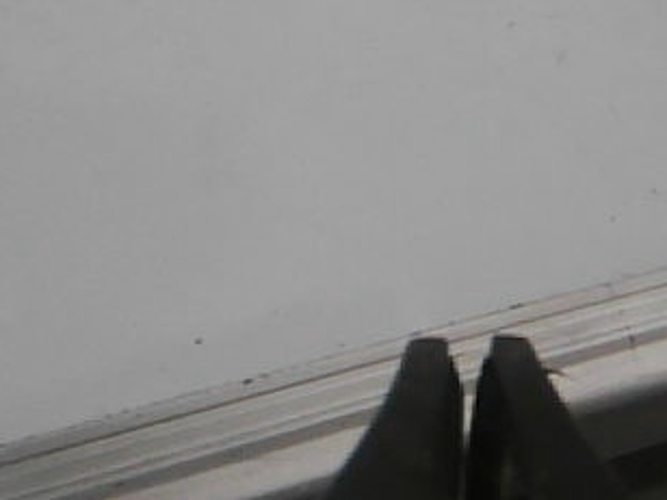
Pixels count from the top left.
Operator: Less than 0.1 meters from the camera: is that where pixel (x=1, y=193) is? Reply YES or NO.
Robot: NO
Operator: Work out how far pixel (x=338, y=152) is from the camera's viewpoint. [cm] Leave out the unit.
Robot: 16.8
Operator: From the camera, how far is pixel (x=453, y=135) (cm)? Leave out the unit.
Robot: 17.1
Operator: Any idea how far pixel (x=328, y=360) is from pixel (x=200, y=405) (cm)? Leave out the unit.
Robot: 1.9
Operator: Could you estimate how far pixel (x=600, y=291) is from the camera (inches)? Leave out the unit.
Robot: 6.8
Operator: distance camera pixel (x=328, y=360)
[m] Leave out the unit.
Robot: 0.167
